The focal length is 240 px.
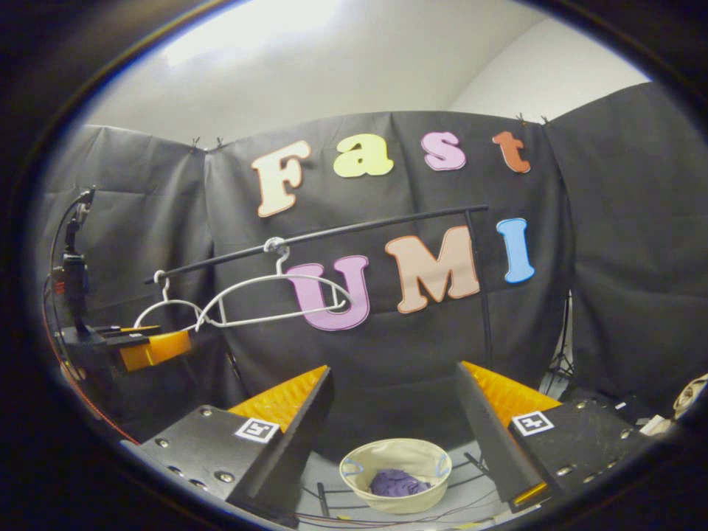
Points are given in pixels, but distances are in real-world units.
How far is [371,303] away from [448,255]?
348 mm

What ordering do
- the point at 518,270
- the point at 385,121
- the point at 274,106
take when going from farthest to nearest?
the point at 274,106, the point at 385,121, the point at 518,270

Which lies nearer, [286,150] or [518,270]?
[518,270]

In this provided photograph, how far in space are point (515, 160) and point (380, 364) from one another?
120.6 cm

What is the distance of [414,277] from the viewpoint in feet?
2.701

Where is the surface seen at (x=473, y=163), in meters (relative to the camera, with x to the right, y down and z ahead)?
(0.501, -0.515, 0.839)

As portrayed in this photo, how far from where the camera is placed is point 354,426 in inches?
32.34

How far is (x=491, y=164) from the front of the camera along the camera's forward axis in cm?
83.0

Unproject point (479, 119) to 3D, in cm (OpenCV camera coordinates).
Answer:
(58.9, -85.5, 85.0)

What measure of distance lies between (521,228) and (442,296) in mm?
488

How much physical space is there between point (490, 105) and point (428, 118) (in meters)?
0.612

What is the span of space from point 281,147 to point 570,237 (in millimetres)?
1468

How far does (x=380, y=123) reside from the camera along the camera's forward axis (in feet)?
2.922

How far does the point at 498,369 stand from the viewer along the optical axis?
0.786 metres

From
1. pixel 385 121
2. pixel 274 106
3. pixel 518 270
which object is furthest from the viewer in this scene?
pixel 274 106

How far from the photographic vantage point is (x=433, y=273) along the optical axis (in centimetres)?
82.1

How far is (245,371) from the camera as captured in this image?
2.666 ft

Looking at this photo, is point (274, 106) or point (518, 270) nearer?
point (518, 270)

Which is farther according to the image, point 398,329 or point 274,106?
point 274,106

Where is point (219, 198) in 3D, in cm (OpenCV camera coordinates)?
(-57.9, -31.9, 84.1)

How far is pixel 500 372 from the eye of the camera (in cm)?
78.7

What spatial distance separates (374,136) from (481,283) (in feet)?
2.691

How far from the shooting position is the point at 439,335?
82.2 cm
